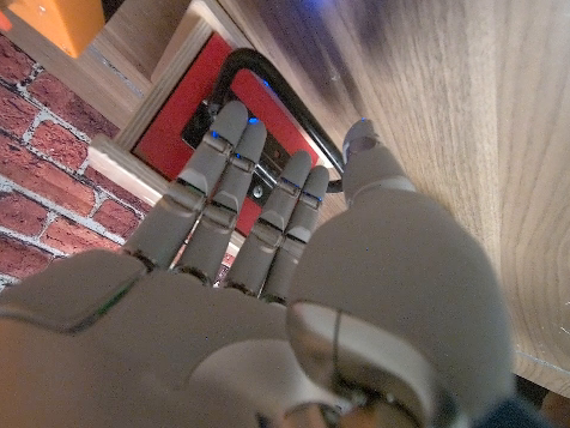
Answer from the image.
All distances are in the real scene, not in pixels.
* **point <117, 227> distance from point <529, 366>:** 0.838 m
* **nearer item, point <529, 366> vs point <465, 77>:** Point <465, 77>
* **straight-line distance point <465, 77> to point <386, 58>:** 0.037 m
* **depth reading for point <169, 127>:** 0.159 m
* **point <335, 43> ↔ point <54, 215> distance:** 0.601 m
